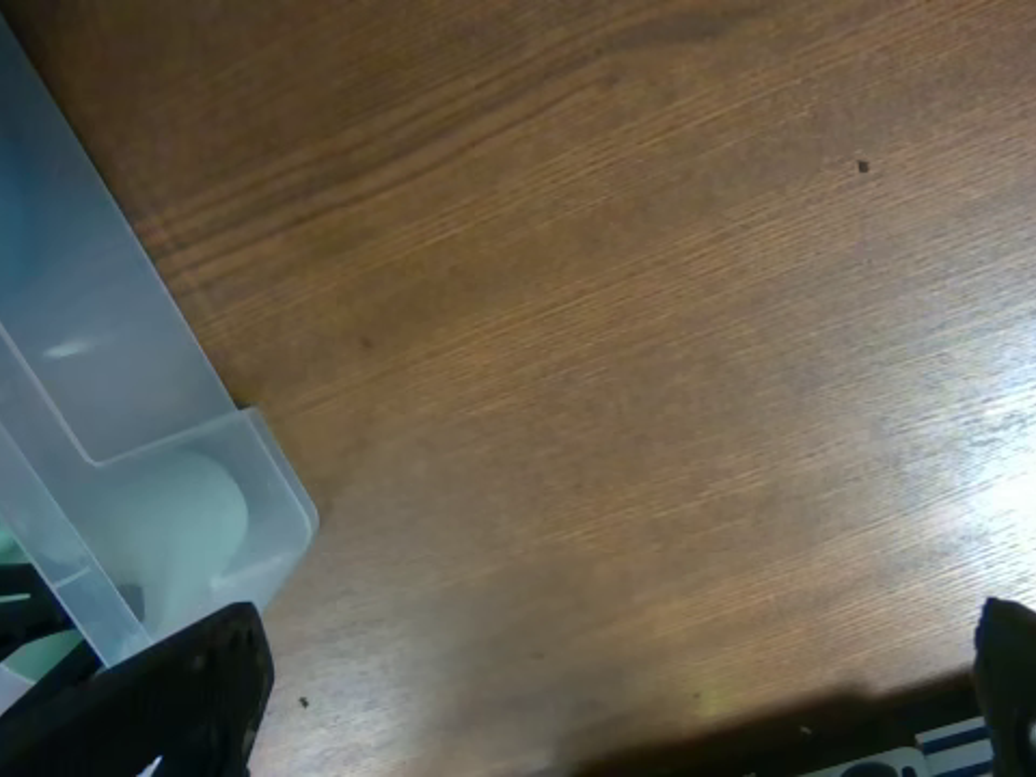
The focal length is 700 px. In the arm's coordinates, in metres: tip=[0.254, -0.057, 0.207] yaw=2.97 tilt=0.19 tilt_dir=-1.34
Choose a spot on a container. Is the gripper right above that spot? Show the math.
Container: at (39, 281)
Going straight down, the gripper lands at: (646, 340)
Offset right in the picture ≈ -0.277 m
Offset up in the picture ≈ 0.021 m
Picture right, in the arm's axes = (cos(yaw), sin(yaw)) = (cos(2.97), sin(2.97)) = (-0.985, 0.171)
Picture up, in the arm's axes = (-sin(yaw), cos(yaw)) = (-0.171, -0.985)
Move = offset right × picture right + offset up × picture up = -0.277 × (-0.985, 0.171) + 0.021 × (-0.171, -0.985) = (0.269, -0.068) m
New position = tip + move = (0.254, -0.057) + (0.269, -0.068) = (0.523, -0.125) m
Length of the move = √(0.269² + (-0.068)²) = 0.277 m
Lined up (within 0.02 m)? 0.277 ≥ 0.02, so no
